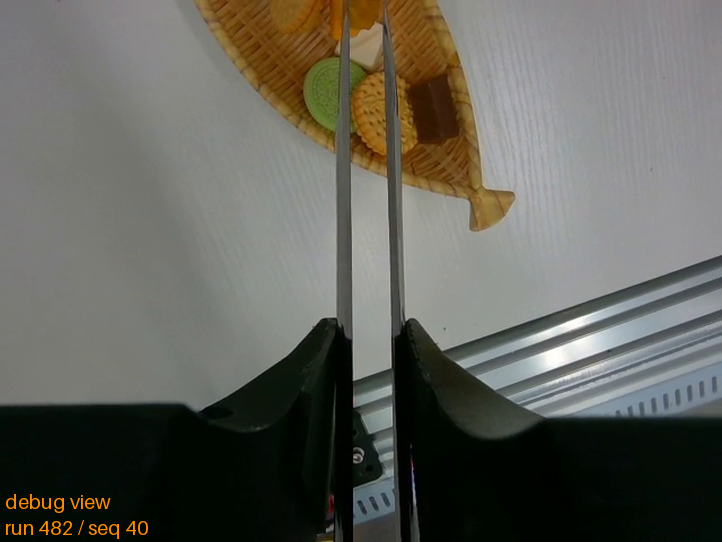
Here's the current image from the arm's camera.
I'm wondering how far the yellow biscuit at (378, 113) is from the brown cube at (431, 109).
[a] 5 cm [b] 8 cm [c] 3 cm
c
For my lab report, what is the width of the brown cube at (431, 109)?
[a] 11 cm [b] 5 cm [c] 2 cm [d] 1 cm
c
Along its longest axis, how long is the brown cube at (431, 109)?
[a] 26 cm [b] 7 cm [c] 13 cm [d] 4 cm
d
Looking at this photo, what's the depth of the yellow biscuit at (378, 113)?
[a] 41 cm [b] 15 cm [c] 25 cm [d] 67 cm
c
